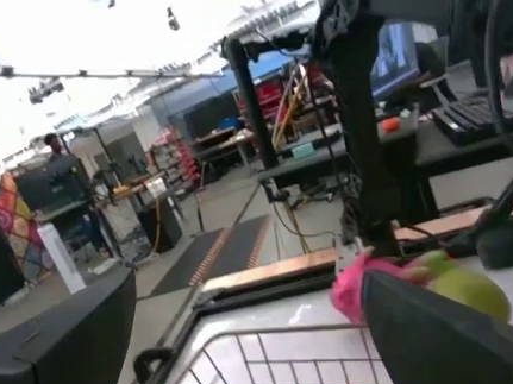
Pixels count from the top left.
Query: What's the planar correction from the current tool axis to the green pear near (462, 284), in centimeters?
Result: right by 26.3 and down by 16.0
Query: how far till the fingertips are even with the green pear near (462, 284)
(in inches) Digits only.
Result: 10.9
